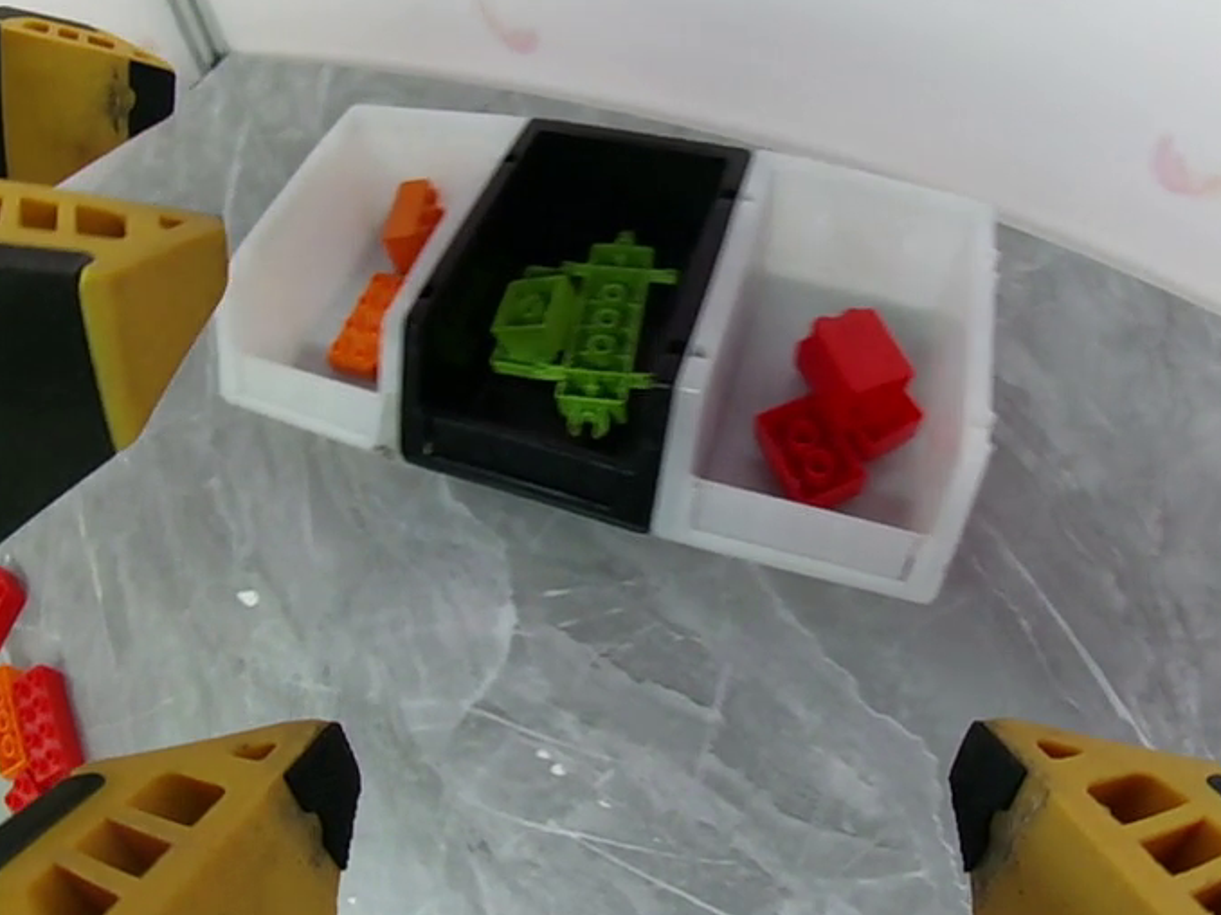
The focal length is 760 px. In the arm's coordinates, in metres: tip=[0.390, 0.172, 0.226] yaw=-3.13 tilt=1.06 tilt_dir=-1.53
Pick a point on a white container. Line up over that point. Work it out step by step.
White container: pixel (825, 238)
Where the gripper would land: (678, 818)
Error right in the image ≈ 0.081 m
Error up in the image ≈ 0.264 m
Image right, in the arm's axes = (cos(yaw), sin(yaw)) = (cos(-3.13), sin(-3.13)) = (-1.000, -0.012)
Image up, in the arm's axes = (-sin(yaw), cos(yaw)) = (0.012, -1.000)
Move = error right · image right + error up · image up = 0.081 · (-1.000, -0.012) + 0.264 · (0.012, -1.000) = (-0.078, -0.265) m
New position = tip + move = (0.390, 0.172) + (-0.078, -0.265) = (0.312, -0.093) m
Distance to move = √((-0.078)² + (-0.265)²) = 0.276 m
Lined up to begin with (within 0.02 m)? 0.276 ≥ 0.02, so no
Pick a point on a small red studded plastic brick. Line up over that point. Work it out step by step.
Small red studded plastic brick: pixel (40, 694)
Where the gripper would land: (678, 818)
Error right in the image ≈ -0.345 m
Error up in the image ≈ 0.011 m
Image right, in the arm's axes = (cos(yaw), sin(yaw)) = (cos(-3.13), sin(-3.13)) = (-1.000, -0.012)
Image up, in the arm's axes = (-sin(yaw), cos(yaw)) = (0.012, -1.000)
Move = error right · image right + error up · image up = -0.345 · (-1.000, -0.012) + 0.011 · (0.012, -1.000) = (0.345, -0.007) m
New position = tip + move = (0.390, 0.172) + (0.345, -0.007) = (0.735, 0.165) m
Distance to move = √(0.345² + (-0.007)²) = 0.345 m
Lined up to begin with (within 0.02 m)? 0.345 ≥ 0.02, so no
